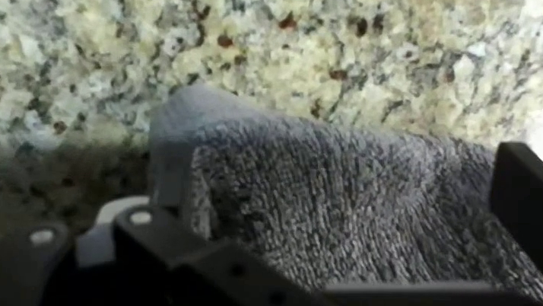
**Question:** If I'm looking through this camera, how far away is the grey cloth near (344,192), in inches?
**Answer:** The camera is 7.2 in from the grey cloth near (344,192).

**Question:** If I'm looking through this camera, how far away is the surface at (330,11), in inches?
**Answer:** The camera is 7.5 in from the surface at (330,11).

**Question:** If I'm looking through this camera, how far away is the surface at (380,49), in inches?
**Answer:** The camera is 7.9 in from the surface at (380,49).

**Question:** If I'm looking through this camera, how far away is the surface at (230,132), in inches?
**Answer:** The camera is 6.7 in from the surface at (230,132).

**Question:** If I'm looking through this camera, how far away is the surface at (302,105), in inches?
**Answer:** The camera is 7.9 in from the surface at (302,105).

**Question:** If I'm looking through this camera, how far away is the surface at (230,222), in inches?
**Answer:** The camera is 6.8 in from the surface at (230,222).

